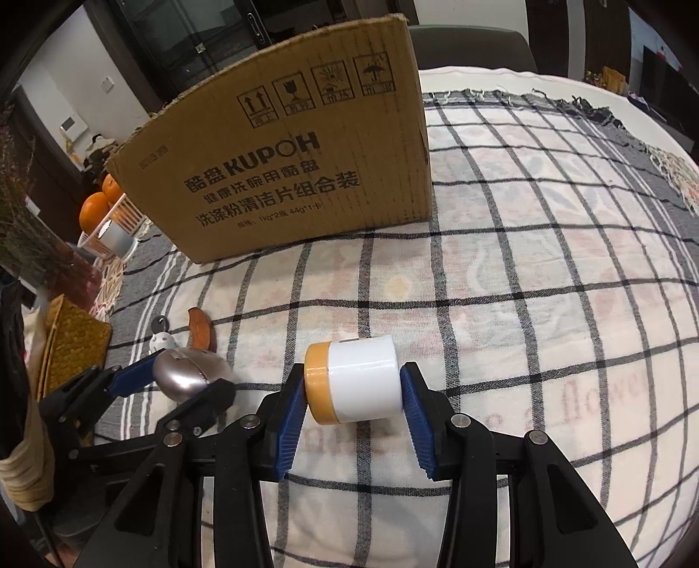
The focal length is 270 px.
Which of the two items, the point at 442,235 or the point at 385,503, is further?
the point at 442,235

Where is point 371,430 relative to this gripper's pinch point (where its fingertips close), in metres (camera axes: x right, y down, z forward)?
(0.009, 0.038, 0.012)

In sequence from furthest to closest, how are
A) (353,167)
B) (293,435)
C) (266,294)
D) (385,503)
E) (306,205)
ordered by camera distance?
(266,294) > (306,205) > (353,167) > (385,503) > (293,435)

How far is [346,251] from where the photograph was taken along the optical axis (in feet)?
0.675

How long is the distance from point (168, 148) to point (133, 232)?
38.9cm

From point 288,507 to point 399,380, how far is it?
0.379ft

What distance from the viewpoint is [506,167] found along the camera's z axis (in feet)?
0.685

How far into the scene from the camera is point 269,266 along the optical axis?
22.0cm

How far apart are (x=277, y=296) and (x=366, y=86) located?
0.158 meters

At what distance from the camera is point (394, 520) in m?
0.112

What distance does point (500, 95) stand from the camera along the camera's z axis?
0.957 ft

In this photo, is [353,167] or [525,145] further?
[525,145]

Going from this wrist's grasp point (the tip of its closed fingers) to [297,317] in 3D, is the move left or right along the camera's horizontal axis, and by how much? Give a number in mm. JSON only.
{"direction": "left", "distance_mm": 41}

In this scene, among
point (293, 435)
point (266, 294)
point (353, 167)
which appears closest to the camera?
point (293, 435)

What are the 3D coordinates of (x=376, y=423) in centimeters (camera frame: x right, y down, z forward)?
(1.3, 7.0, 14.3)

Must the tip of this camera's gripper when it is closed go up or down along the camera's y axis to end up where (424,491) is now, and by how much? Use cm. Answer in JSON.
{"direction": "down", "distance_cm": 6.8}

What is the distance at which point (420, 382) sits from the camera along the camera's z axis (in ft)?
0.327

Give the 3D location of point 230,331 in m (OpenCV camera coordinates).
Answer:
(-0.099, 0.024, 0.200)

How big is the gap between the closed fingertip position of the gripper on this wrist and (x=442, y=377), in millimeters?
53

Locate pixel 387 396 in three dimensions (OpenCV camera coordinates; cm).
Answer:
(1.3, 3.8, 10.3)

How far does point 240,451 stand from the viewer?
0.061 meters

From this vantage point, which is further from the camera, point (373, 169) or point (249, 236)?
point (249, 236)

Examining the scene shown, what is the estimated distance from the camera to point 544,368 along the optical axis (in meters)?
0.129

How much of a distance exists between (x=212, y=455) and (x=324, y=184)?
160 millimetres

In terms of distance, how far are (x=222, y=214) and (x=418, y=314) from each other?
16.2 cm

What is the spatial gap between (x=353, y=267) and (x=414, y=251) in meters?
0.046

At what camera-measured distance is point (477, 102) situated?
0.940 feet
